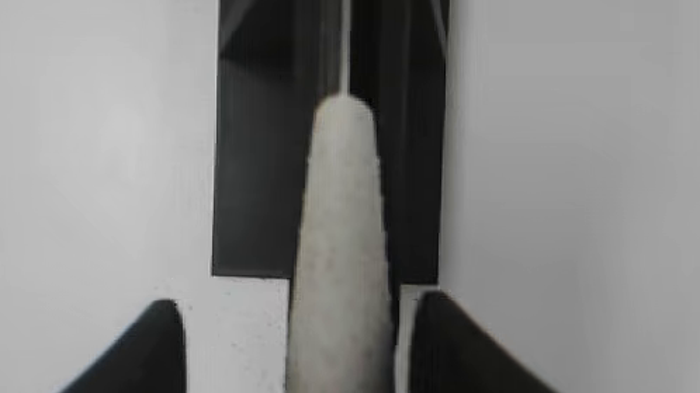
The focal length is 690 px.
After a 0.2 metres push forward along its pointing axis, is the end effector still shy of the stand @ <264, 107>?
No.
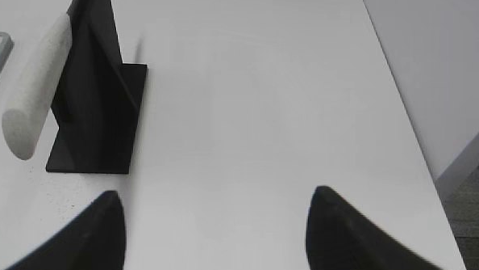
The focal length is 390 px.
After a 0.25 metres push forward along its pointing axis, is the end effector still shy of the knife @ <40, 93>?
No.
